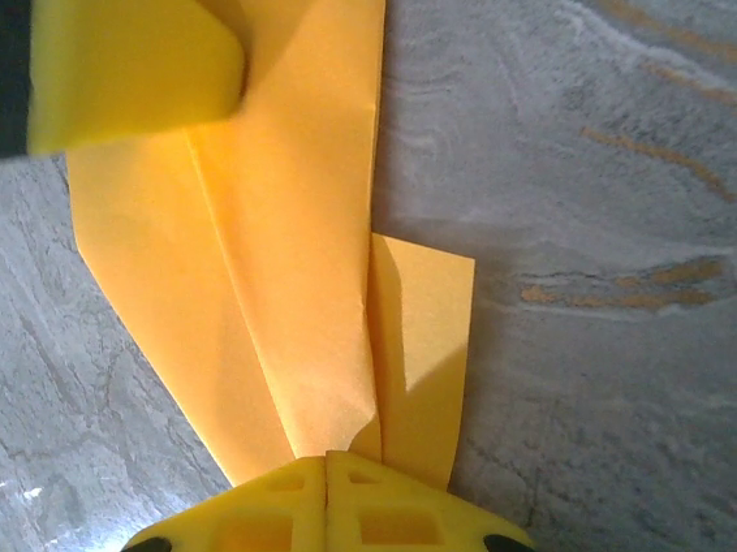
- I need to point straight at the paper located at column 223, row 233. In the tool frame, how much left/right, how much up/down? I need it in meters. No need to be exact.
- 0.02 m to the left, then 0.04 m up.
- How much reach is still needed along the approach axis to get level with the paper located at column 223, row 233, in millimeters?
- 33 mm.
